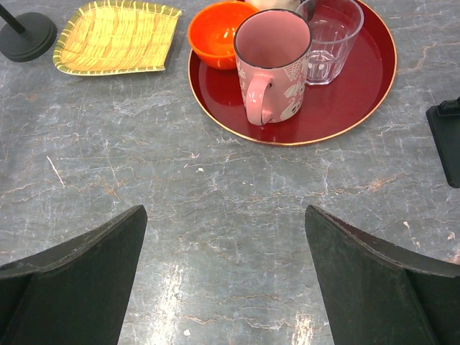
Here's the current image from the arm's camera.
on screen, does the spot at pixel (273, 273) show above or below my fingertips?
Below.
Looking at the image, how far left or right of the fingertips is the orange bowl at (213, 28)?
0.8 in left.
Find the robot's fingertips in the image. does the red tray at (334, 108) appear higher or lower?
Higher.
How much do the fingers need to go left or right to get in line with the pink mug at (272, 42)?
2.3 in right.
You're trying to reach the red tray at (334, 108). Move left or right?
Right.
